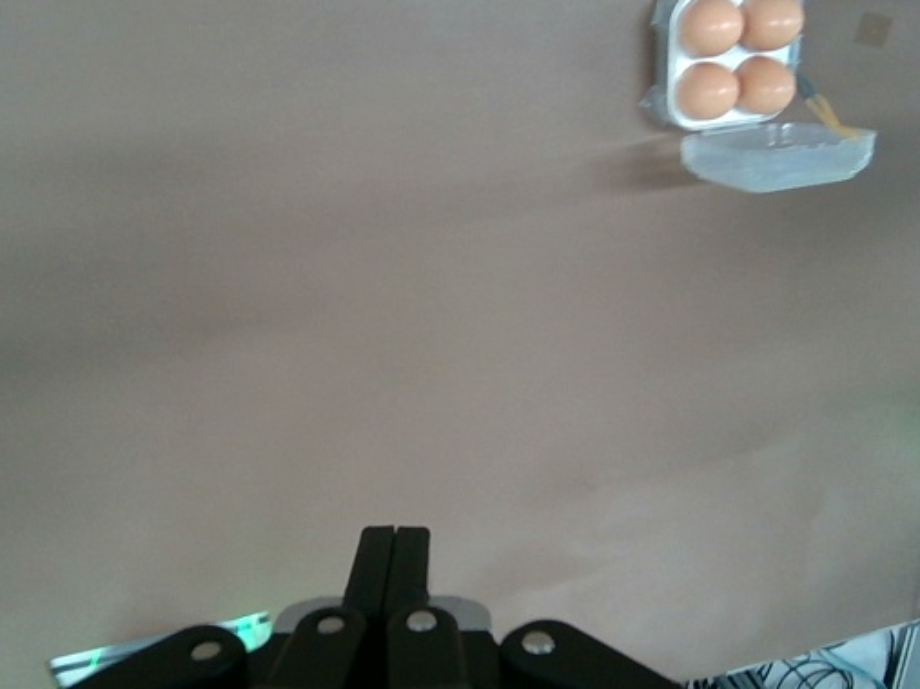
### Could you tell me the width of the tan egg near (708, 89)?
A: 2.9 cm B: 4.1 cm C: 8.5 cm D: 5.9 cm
B

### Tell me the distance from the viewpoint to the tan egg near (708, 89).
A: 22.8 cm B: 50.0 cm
B

